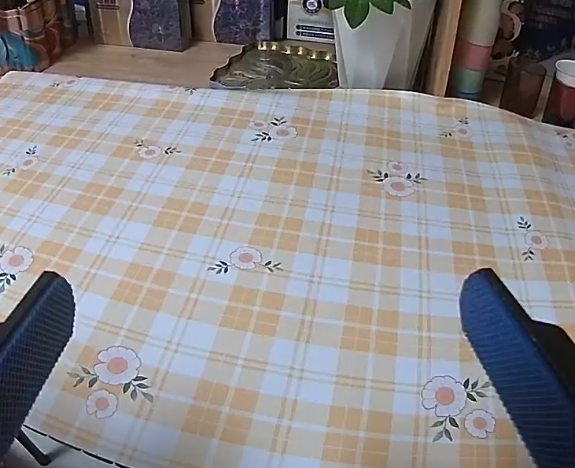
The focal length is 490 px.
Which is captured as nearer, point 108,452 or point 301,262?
point 108,452

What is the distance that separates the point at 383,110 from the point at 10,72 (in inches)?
26.42

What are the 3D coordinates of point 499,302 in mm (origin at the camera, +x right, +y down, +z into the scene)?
(46, 16, 98)

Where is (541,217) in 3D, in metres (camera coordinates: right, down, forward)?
(0.306, -0.008, 0.529)

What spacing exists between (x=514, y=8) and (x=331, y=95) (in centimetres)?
40.0

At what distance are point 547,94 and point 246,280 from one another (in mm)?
616

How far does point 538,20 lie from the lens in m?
0.81

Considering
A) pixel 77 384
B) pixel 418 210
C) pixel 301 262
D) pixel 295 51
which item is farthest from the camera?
pixel 295 51

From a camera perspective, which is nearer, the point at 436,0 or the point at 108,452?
the point at 108,452

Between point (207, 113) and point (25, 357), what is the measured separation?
0.62 metres

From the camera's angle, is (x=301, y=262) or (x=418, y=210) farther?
(x=418, y=210)

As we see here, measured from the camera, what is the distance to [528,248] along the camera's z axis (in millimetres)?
494

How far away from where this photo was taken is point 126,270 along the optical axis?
0.46 m

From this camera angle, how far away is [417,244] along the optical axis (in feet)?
1.63

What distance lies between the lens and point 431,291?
1.492 ft

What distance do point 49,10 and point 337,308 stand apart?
798 millimetres

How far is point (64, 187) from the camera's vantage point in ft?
1.76

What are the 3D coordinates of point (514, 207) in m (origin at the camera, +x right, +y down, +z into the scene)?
(0.275, -0.023, 0.542)

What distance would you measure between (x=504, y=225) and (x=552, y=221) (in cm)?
6.8

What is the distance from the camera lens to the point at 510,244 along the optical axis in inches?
19.68

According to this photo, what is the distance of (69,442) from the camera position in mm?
325

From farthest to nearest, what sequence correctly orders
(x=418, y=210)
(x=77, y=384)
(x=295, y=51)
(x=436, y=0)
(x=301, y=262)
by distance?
1. (x=295, y=51)
2. (x=436, y=0)
3. (x=418, y=210)
4. (x=301, y=262)
5. (x=77, y=384)

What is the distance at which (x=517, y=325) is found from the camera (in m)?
0.09
